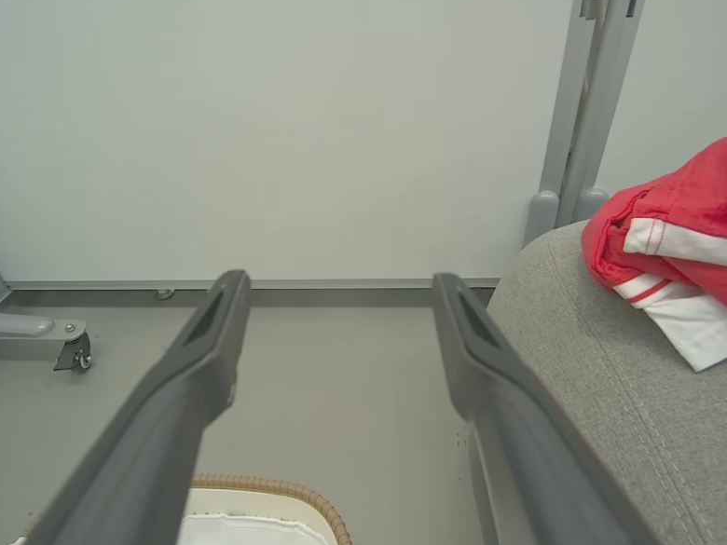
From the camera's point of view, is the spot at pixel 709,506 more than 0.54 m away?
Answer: No
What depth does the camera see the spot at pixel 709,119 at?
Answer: Approx. 0.631 m
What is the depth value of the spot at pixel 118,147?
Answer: Approx. 0.677 m
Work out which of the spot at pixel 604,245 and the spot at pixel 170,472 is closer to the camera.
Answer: The spot at pixel 170,472
